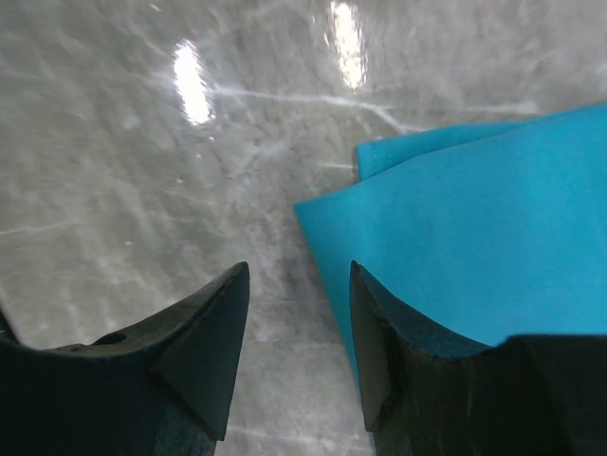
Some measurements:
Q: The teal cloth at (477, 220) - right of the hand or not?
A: yes
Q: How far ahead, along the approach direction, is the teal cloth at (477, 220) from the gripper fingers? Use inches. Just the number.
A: 1.3
